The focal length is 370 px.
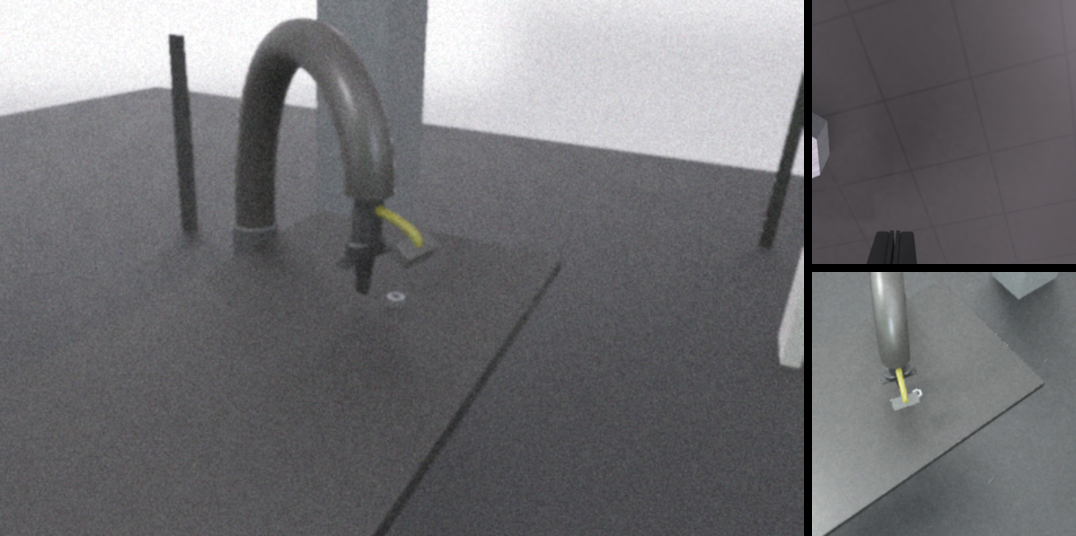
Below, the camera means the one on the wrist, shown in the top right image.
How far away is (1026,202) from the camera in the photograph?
152 mm

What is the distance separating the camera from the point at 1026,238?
0.162 metres

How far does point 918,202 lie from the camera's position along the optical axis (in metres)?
0.152

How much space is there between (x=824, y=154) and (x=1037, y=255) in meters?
0.104

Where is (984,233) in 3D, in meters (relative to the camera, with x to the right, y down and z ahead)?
(0.017, 0.044, 0.161)

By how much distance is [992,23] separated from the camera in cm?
11.6

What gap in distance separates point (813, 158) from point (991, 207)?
7.5cm

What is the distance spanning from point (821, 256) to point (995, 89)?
0.368 ft

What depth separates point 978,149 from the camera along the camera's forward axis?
0.139 m

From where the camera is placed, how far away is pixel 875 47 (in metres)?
0.119

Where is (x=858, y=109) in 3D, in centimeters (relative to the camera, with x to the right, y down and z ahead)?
(-3.1, -0.8, 13.0)

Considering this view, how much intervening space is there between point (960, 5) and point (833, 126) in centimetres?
6.2

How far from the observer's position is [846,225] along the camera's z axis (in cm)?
15.8

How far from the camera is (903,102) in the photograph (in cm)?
12.9

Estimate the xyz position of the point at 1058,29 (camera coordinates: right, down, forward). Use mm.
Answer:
(36, -32, 117)

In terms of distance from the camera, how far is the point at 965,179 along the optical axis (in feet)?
0.479
